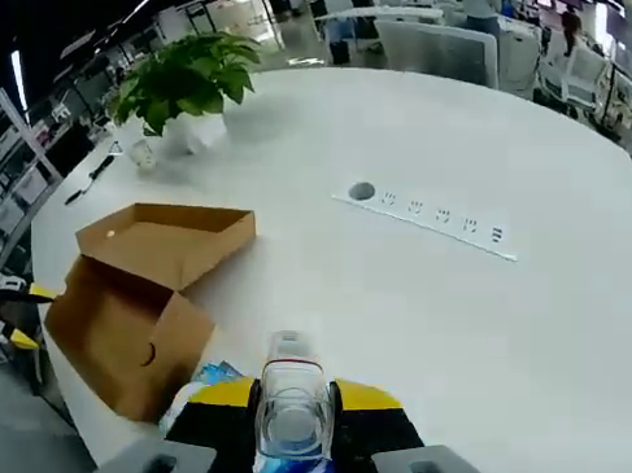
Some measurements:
Q1. I wonder if the spot at pixel x=336, y=187 is further away from the camera than the spot at pixel x=414, y=359.
(1) No (2) Yes
A1. 2

Q2. I'm wondering how far the spot at pixel x=249, y=161 is from the spot at pixel x=100, y=362.
(1) 478 mm (2) 155 mm (3) 272 mm (4) 88 mm
A2. 1

Q3. What's the extra depth of the spot at pixel x=482, y=169 beyond the spot at pixel x=100, y=362?
(1) 359 mm (2) 103 mm (3) 192 mm
A3. 2

Q4. I need to know which of the spot at pixel x=249, y=161 and the spot at pixel x=184, y=328 is farther from the camera.
(1) the spot at pixel x=184, y=328 (2) the spot at pixel x=249, y=161
A4. 2

Q5. What's the camera depth reading for the spot at pixel x=348, y=39?
(1) 3259 mm (2) 1533 mm
A5. 1

Q6. Roughly how far is the spot at pixel x=482, y=169 from the spot at pixel x=184, y=328 in the actual scene?
(1) 1729 mm (2) 934 mm (3) 505 mm (4) 3201 mm
A6. 3

